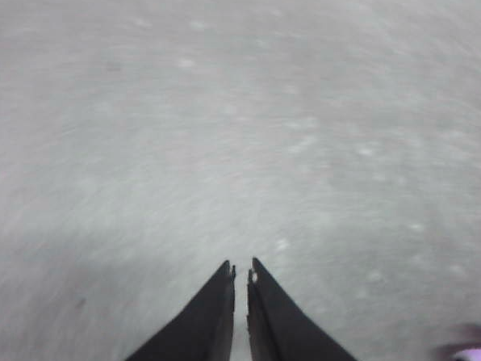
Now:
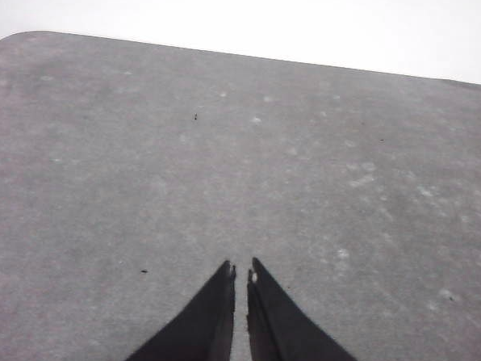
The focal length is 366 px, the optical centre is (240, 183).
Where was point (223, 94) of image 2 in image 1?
[149, 27]
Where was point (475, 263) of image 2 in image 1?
[405, 236]
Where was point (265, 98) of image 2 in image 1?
[199, 29]
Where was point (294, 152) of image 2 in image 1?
[234, 112]
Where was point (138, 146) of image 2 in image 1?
[52, 126]
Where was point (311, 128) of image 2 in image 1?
[253, 72]
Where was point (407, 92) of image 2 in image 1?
[360, 2]
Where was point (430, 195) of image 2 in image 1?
[371, 154]
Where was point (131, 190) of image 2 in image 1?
[53, 194]
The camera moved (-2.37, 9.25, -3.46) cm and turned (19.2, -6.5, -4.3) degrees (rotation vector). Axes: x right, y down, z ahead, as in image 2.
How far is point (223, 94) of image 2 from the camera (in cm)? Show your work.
Same point in image 1: (149, 27)
Lens distortion: small
Corrected for the turn = (149, 27) rotated by (-19.2, 6.5, 4.3) degrees = (204, 156)
Parallax in y = 156 − 94 = 62 px
Pixels from centre = 156 − 183 = -27 px
Depth = (focal length × move down − pixels from centre × move ahead) / parallax = (366 × 9.25 − (-27) × (-3.46)) / 62 = (3385.5 − 93.42) / 62 = 3292.08 / 62 = 53.1 cm
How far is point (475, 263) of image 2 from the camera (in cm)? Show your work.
Same point in image 1: (405, 236)
Lens distortion: small
Corrected for the turn = (405, 236) rotated by (-19.2, 6.5, 4.3) degrees = (473, 399)
Parallax in y = 399 − 263 = 136 px
Pixels from centre = 399 − 183 = 216 px
Depth = (focal length × move down − pixels from centre × move ahead) / parallax = (366 × 9.25 − 216 × (-3.46)) / 136 = (3385.5 − (-747.36)) / 136 = 4132.86 / 136 = 30.4 cm
